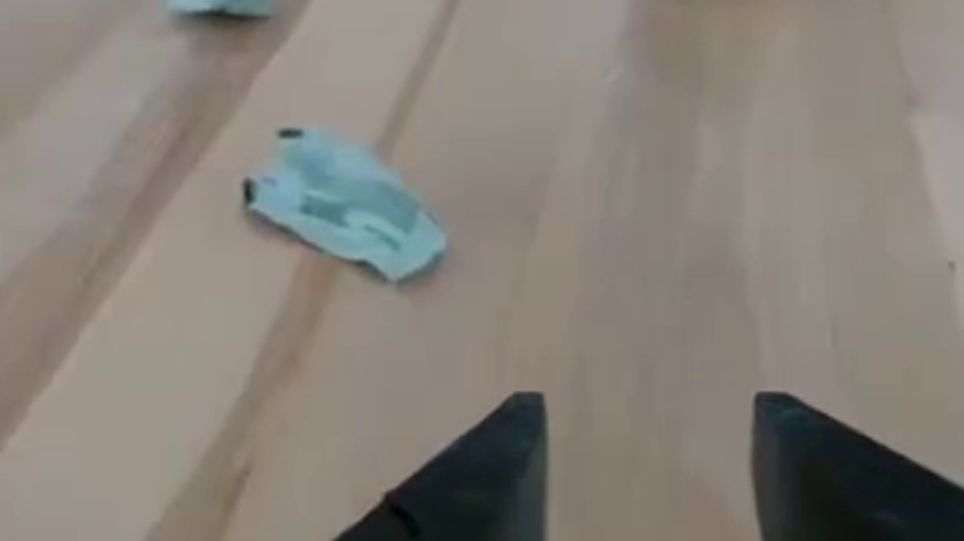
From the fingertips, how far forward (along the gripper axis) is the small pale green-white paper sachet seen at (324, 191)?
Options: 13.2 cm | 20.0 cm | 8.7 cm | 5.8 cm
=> 13.2 cm
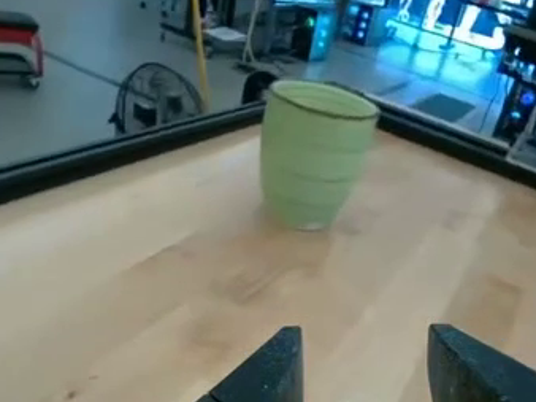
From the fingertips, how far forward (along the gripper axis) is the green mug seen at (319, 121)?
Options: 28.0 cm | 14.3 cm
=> 28.0 cm
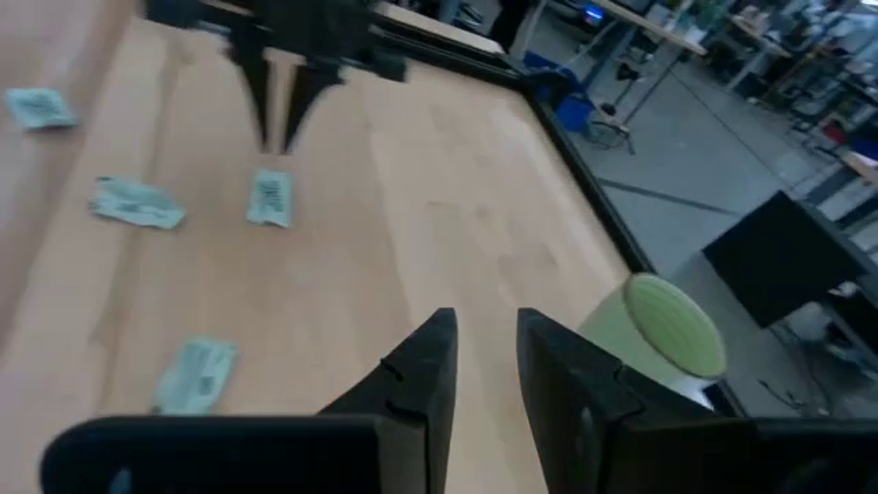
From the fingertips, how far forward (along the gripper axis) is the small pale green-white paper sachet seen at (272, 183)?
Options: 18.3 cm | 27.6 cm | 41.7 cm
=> 27.6 cm
